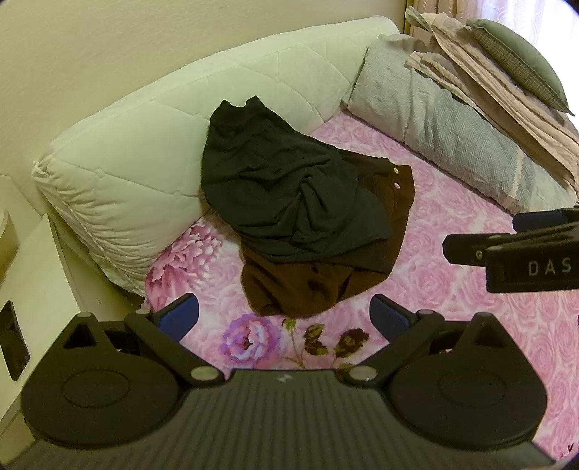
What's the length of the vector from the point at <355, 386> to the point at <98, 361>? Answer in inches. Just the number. 2.9
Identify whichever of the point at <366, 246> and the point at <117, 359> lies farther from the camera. point at <366, 246>
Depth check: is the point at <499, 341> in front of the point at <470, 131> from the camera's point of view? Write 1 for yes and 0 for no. 1
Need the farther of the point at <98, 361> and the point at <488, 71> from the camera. point at <488, 71>
